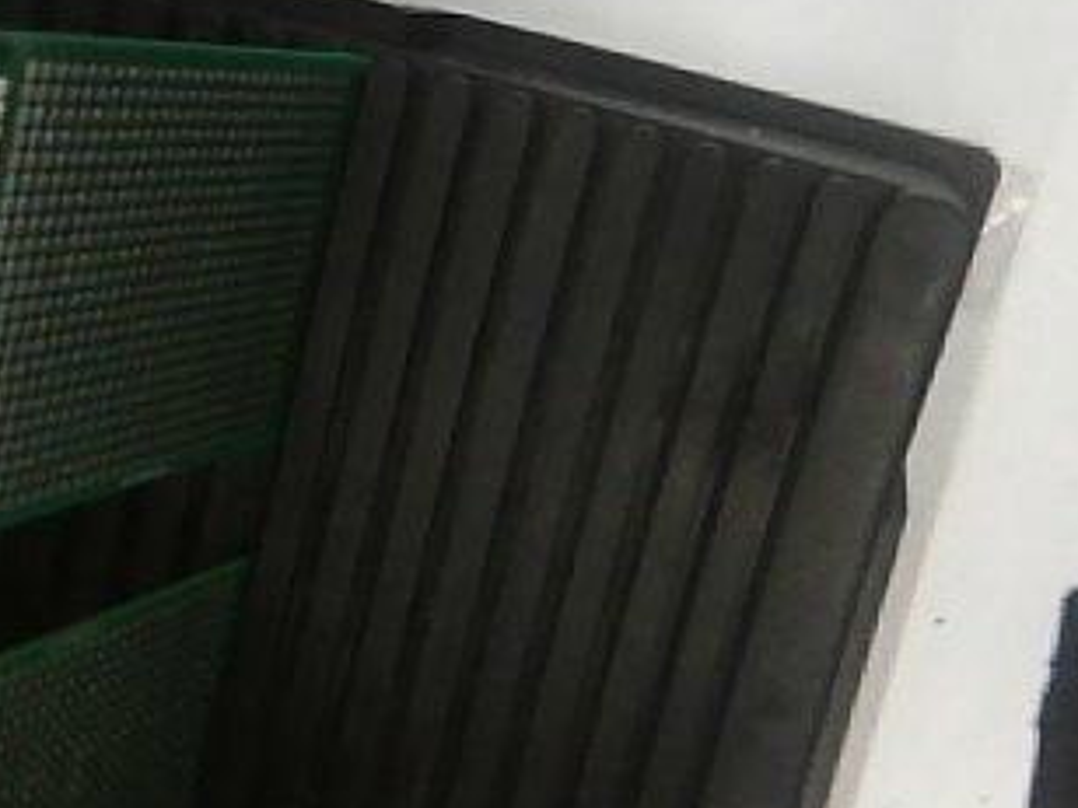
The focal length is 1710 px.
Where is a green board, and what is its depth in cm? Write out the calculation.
Position in the image: (141, 197)
Edge pixels: (97, 494), (173, 46)
Apparent span = √((173 − 97)² + (494 − 46)²) = 454 px
Actual span ≈ 5.9 cm
Distance from the camera = focal length × actual span / apparent span = 1710 × 5.9 / 454 = 22.2 cm
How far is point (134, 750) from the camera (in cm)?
25.3
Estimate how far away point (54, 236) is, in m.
0.20
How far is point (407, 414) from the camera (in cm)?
25.8
